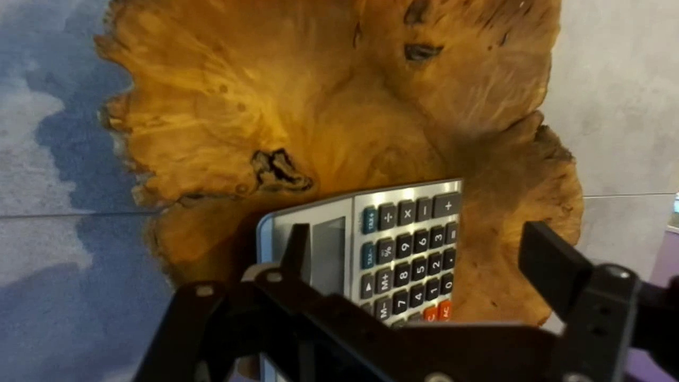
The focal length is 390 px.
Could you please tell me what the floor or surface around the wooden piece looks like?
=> It is a smooth greyish surface divided by thin straight seams, like large tiles.
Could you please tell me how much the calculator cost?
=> I can't tell from the photo.
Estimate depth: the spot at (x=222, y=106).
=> about 144 mm
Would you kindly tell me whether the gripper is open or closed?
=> The gripper is open, with its two black fingers spread apart.
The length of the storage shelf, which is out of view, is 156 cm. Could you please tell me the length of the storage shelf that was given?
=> 156 cm.
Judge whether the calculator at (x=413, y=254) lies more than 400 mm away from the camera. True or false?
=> false
